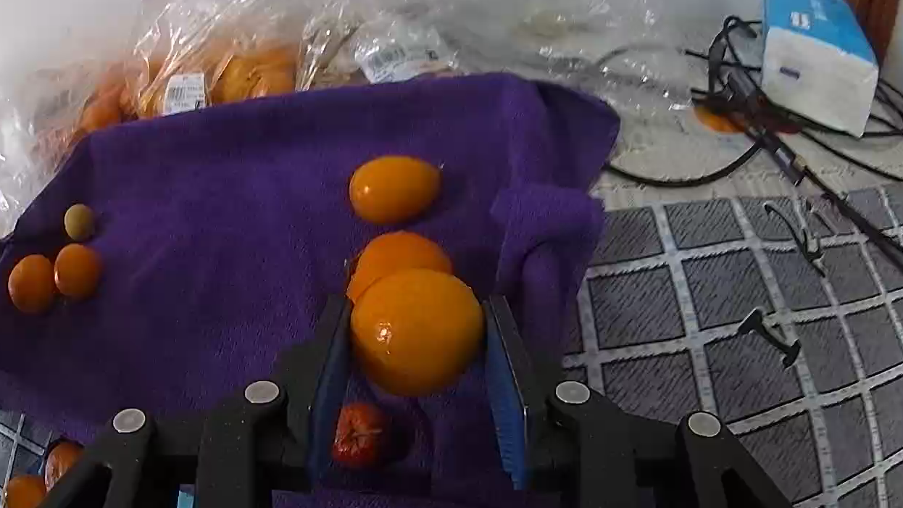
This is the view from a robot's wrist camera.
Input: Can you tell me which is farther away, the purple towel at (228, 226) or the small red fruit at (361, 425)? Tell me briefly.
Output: The purple towel, I'd say.
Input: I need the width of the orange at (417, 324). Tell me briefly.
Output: The orange at (417, 324): about 3.3 cm.
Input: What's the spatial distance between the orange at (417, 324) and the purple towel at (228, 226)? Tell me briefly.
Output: ~16.6 cm
